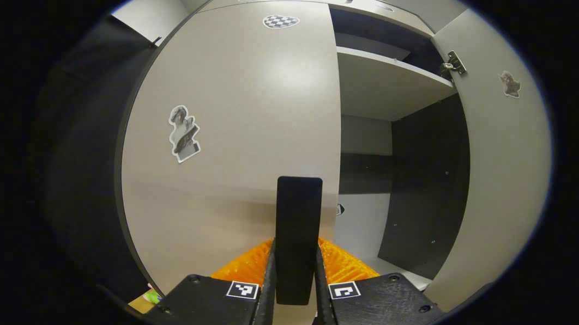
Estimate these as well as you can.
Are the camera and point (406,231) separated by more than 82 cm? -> nope
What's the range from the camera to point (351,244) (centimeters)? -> 44.9 cm
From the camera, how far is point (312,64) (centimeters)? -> 14.9 cm
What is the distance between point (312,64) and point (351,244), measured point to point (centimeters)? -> 52.1 cm
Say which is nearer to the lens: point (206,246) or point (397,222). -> point (206,246)
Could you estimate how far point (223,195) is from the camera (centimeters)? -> 14.1 cm
